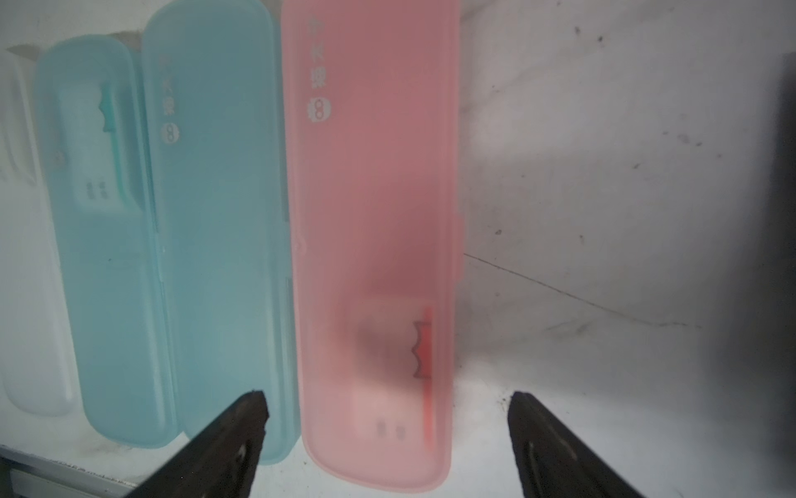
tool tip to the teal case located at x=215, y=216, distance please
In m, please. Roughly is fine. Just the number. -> 0.12
